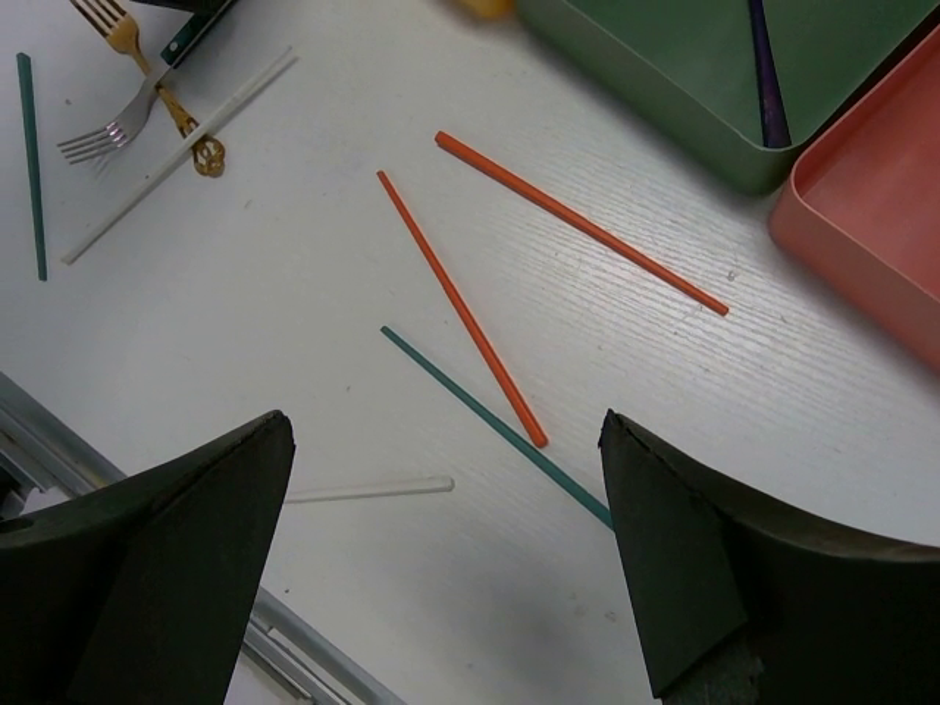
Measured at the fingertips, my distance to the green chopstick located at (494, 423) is 165 millimeters.
